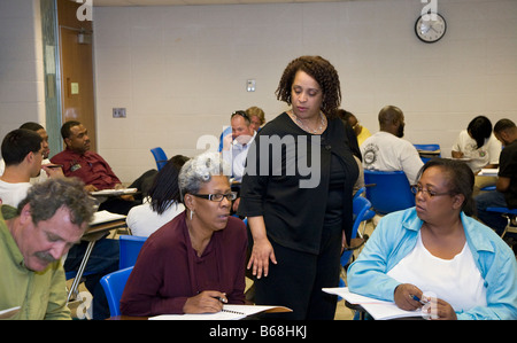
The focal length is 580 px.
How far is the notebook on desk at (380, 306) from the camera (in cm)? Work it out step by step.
Edges: (322, 288), (426, 318)
True span ≈ 36.7 cm
Apparent span = √((426 − 322)² + (318 − 288)²) = 108 px
Distance from the camera = focal length × true span / apparent span = 580 × 36.7 / 108 = 197.1 cm
